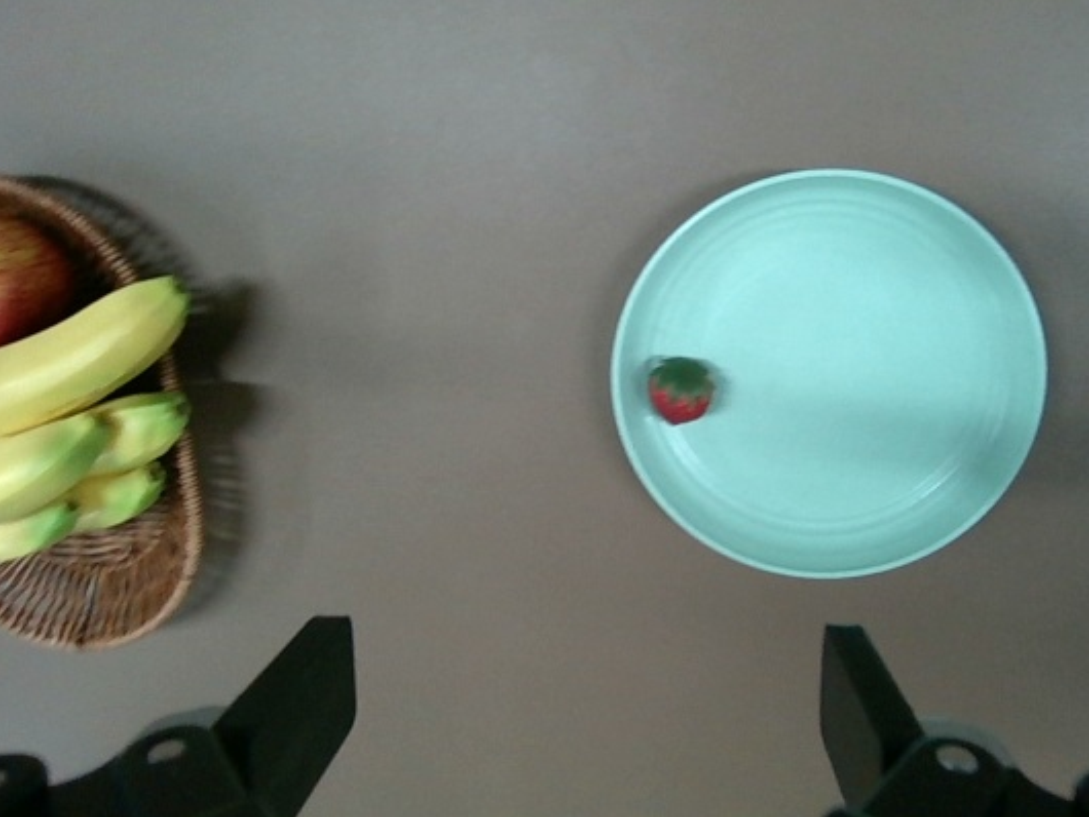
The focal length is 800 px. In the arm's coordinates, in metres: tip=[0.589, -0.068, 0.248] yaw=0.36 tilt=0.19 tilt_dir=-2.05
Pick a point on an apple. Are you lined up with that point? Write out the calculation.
Apple: at (13, 274)
Where the gripper would land: (685, 396)
Offset right in the picture: about -0.326 m
Offset up in the picture: about 0.065 m
Picture right, in the arm's axes = (cos(yaw), sin(yaw)) = (cos(0.36), sin(0.36)) = (0.936, 0.352)
Picture up, in the arm's axes = (-sin(yaw), cos(yaw)) = (-0.352, 0.936)
Move = offset right * picture right + offset up * picture up = -0.326 * (0.936, 0.352) + 0.065 * (-0.352, 0.936) = (-0.328, -0.054) m
Goal = tip + move = (0.589, -0.068) + (-0.328, -0.054) = (0.261, -0.122) m
Length of the move = sqrt((-0.328)^2 + (-0.054)^2) = 0.332 m
Lined up (within 0.02 m)? 0.332 >= 0.02, so no
